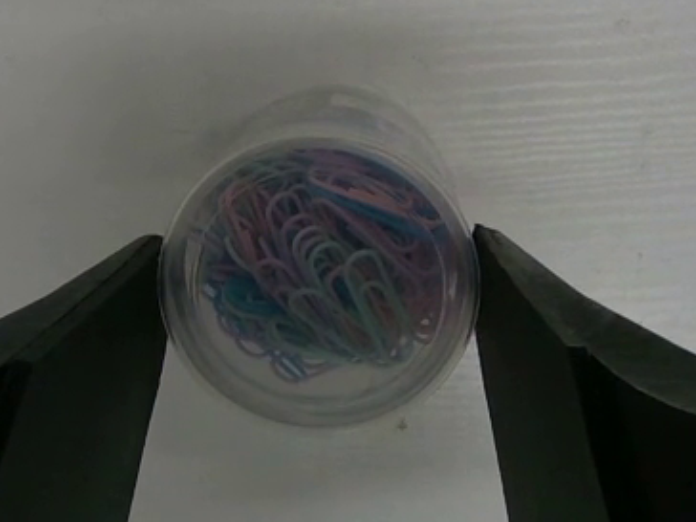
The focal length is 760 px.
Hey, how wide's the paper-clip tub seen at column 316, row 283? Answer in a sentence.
The real width of the paper-clip tub seen at column 316, row 283 is roughly 2.4 inches.
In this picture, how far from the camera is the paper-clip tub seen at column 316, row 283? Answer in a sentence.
By my estimate, the paper-clip tub seen at column 316, row 283 is 5.9 inches from the camera.
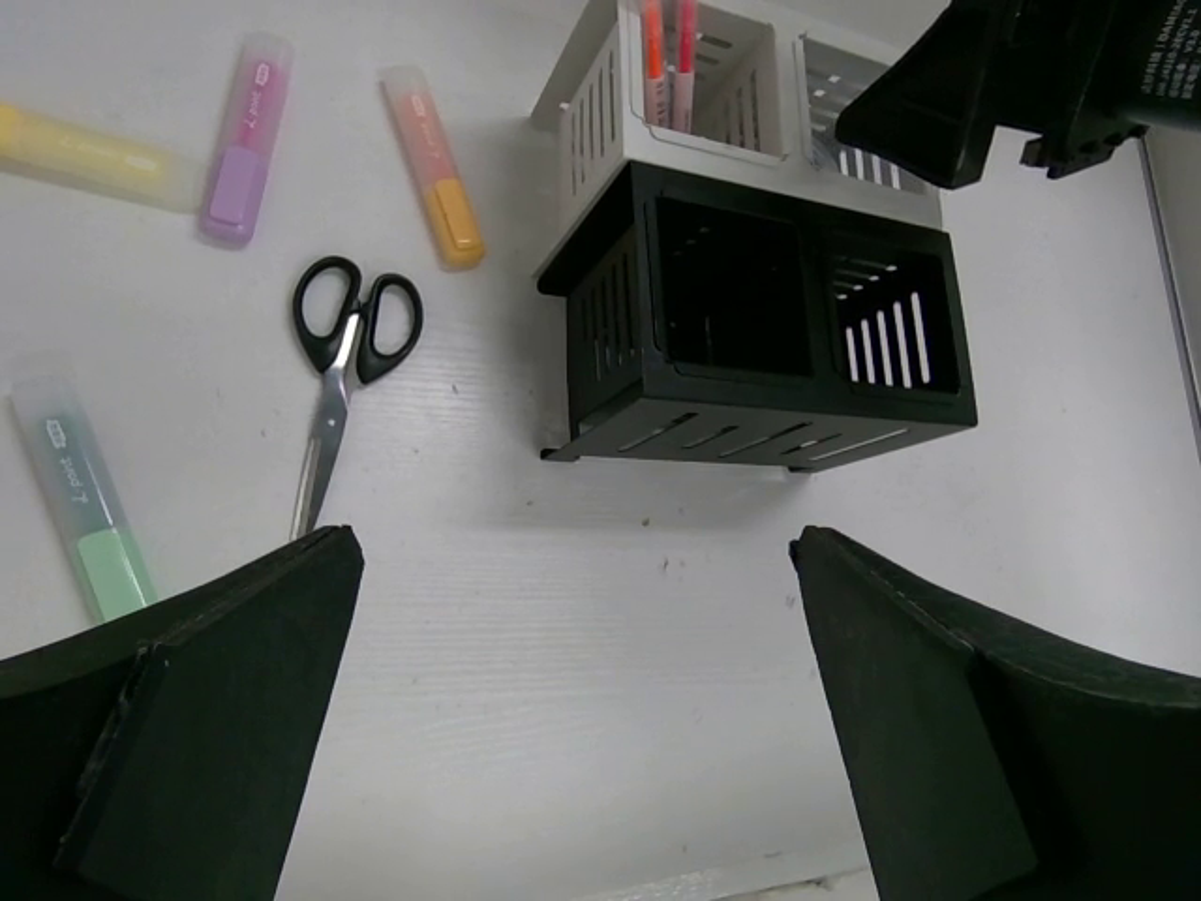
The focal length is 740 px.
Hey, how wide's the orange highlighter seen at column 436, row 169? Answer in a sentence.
The real width of the orange highlighter seen at column 436, row 169 is roughly 1.0 inches.
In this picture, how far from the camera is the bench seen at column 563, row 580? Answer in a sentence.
By my estimate, the bench seen at column 563, row 580 is 15.7 inches from the camera.
